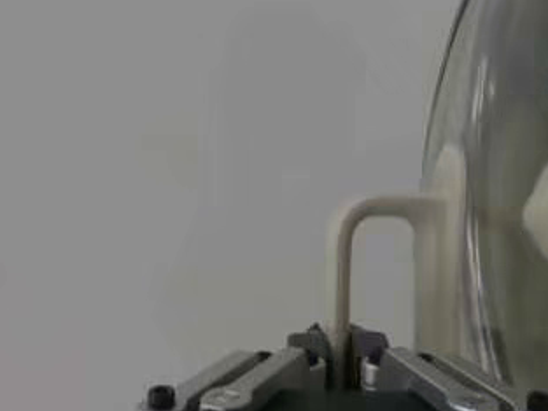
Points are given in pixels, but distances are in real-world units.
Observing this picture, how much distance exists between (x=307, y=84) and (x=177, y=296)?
21.7cm

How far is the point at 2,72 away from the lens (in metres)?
0.52

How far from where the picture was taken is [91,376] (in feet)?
1.70

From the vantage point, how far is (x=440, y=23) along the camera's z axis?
494 millimetres

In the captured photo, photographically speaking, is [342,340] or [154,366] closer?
[342,340]

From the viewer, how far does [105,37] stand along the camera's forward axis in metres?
0.51

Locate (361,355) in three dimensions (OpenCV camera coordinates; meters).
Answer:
(0.033, 0.056, 0.213)

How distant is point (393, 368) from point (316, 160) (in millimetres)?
326

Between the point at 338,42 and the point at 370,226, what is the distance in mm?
164

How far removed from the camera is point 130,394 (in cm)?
51.7

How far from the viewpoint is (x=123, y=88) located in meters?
0.51

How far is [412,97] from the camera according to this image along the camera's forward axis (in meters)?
0.50

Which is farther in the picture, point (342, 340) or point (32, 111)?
point (32, 111)

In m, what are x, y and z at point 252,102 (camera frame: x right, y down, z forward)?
(-0.018, -0.090, 0.506)

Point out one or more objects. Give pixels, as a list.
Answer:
- glass (503, 118)

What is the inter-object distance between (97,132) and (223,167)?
0.12m

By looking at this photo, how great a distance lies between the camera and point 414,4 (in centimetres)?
49.5
